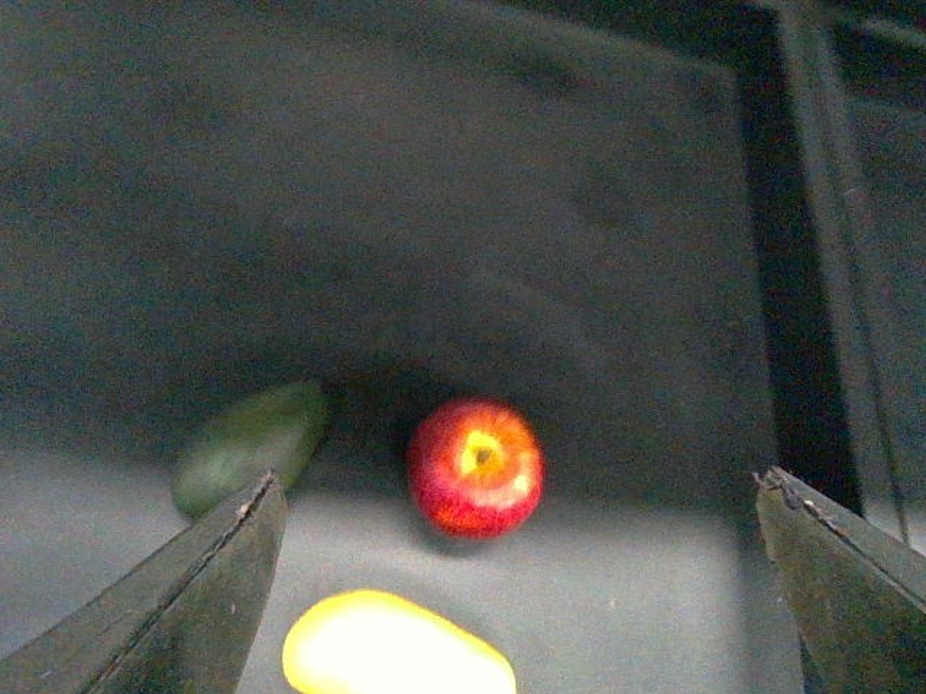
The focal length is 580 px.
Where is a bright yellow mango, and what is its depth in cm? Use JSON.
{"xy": [365, 642], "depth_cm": 29.4}
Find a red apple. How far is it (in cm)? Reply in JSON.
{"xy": [473, 451], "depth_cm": 32.8}
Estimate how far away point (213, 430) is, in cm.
33.6
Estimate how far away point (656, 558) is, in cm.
40.2
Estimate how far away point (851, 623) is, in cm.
7.7
